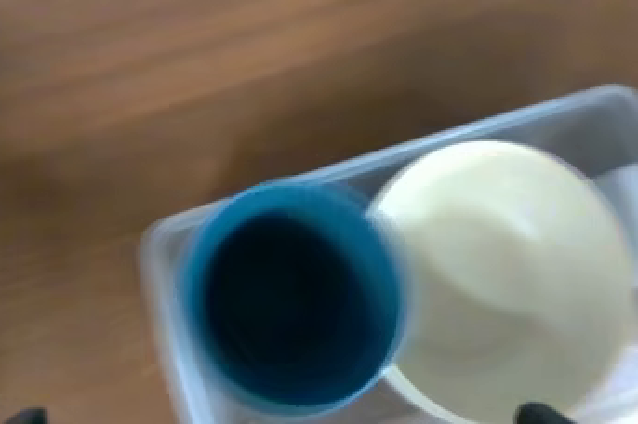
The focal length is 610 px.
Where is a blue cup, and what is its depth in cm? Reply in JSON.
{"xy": [307, 363], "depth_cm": 28.4}
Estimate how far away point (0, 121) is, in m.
0.44
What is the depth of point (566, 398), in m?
0.35
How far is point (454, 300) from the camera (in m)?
0.41
